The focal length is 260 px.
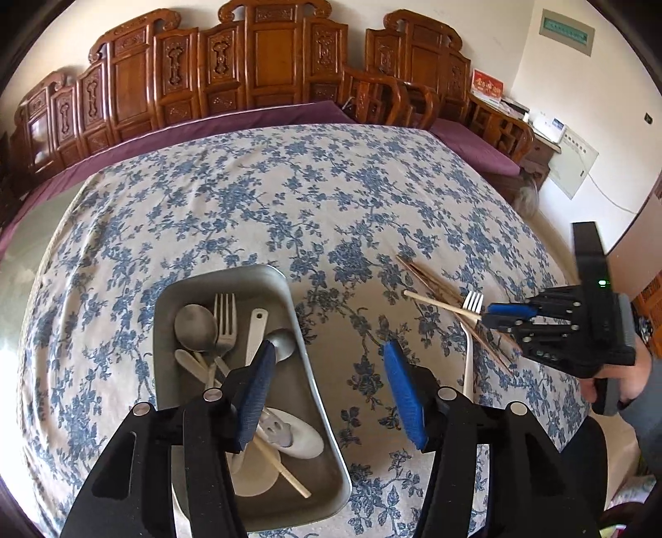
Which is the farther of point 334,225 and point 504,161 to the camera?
point 504,161

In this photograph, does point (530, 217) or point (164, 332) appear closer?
point (164, 332)

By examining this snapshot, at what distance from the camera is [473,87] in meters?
1.066

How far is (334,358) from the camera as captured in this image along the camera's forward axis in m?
0.231

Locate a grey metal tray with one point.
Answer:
(304, 372)

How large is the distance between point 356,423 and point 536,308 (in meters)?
0.221

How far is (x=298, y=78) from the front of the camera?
2.960 ft

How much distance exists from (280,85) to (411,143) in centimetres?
79.2

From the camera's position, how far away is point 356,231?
33.4 centimetres

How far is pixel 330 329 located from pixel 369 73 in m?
0.997

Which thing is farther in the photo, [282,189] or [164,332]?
[282,189]

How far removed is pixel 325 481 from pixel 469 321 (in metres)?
0.227

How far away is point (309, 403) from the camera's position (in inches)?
8.00

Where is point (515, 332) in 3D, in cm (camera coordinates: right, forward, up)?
(18.1, 19.8, -4.9)

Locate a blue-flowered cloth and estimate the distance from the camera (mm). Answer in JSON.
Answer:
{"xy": [289, 198], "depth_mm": 362}

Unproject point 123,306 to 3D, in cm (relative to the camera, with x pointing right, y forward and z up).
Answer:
(-24.8, 23.0, -3.0)

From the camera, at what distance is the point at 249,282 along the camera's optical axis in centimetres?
22.8

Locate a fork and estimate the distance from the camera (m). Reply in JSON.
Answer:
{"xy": [224, 318], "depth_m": 0.228}

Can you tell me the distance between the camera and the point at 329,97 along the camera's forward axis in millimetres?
1008

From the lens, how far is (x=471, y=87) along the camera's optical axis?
41.98 inches
